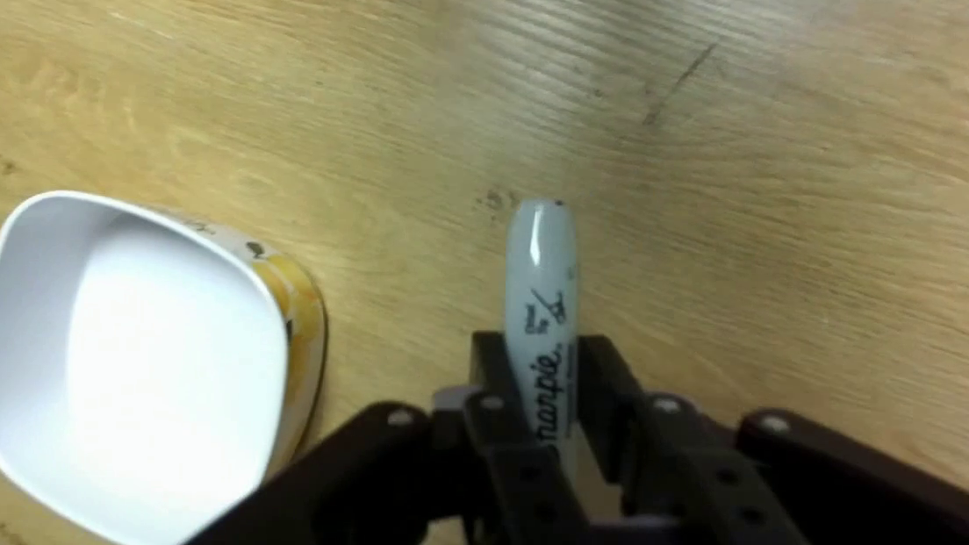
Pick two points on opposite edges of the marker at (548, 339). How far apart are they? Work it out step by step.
Physical size ~ 1.7 cm
Opposite edges: (506, 339), (576, 339)
Size in the image = 576 - 506 = 70 px
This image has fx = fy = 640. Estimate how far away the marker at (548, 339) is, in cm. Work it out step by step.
Depth = focal length * physical size / size in the image = 640 * 1.7 / 70 = 15.5 cm
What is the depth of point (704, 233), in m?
0.298
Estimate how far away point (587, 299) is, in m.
0.316
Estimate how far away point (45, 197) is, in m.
0.311
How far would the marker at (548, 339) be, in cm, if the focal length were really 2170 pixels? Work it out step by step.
Depth = focal length * physical size / size in the image = 2170 * 1.7 / 70 = 52.7 cm
